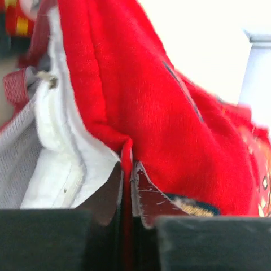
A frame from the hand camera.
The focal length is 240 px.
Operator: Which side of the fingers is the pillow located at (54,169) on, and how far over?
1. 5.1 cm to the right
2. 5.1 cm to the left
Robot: 2.
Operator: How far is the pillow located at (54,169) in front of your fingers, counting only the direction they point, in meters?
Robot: 0.009 m
